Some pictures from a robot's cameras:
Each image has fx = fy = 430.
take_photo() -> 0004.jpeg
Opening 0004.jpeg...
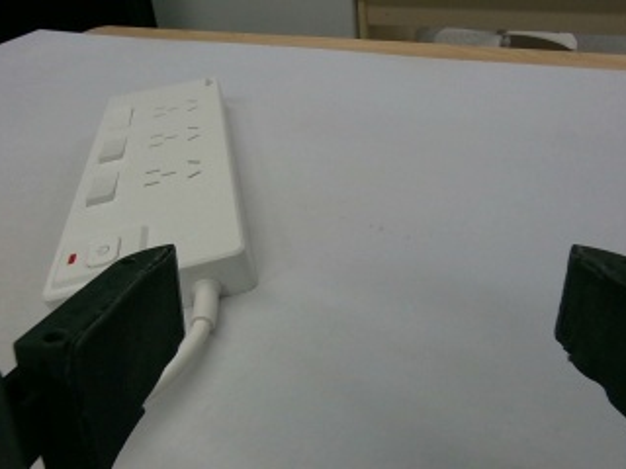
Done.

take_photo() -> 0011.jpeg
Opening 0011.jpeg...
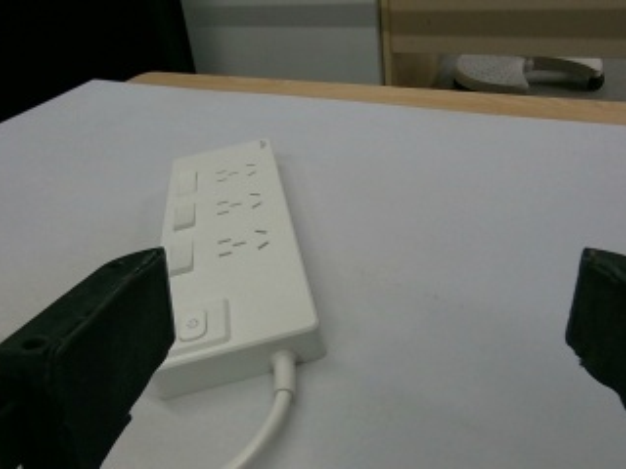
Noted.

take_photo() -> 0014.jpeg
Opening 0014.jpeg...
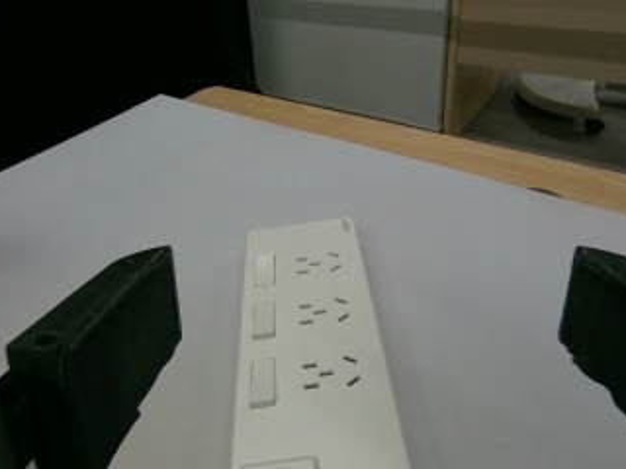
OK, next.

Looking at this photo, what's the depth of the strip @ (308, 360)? 24.4 cm
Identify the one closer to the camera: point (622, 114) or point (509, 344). point (509, 344)
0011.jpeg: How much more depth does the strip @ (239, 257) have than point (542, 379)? 6.4 cm
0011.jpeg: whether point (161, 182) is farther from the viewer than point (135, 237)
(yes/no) yes
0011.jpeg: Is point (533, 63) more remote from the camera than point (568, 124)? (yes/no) yes
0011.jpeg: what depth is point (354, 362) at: 21.2 cm
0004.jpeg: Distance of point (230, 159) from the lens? 24.3 cm
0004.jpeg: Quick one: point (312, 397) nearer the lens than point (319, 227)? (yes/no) yes
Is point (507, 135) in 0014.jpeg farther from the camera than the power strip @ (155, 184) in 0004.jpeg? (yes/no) yes
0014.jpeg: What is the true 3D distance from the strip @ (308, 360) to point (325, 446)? 5.0 cm
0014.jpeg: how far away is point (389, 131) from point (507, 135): 130.2 cm
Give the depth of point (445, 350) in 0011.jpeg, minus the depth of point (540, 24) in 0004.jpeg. -105.5 cm
